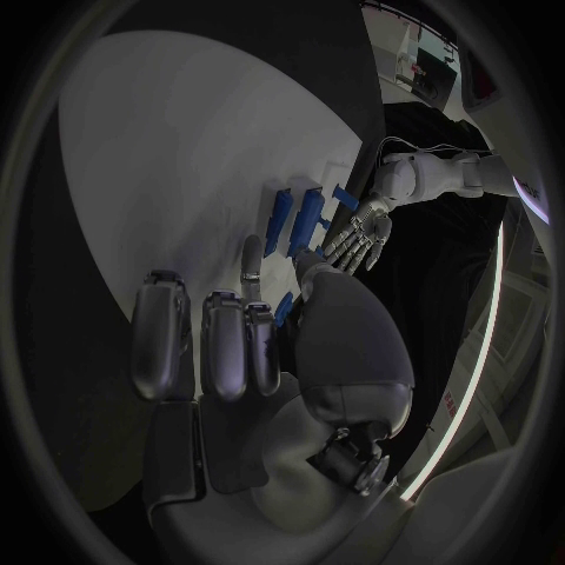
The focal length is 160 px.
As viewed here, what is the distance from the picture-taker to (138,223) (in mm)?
59

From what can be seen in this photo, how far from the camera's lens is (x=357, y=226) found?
36.2 cm

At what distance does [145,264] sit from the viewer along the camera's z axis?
0.241 ft

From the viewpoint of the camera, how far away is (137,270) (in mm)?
71

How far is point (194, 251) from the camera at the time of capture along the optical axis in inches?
4.00

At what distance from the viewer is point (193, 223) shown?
89mm

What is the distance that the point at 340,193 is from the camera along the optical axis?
0.218 meters

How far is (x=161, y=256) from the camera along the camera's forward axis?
0.267ft
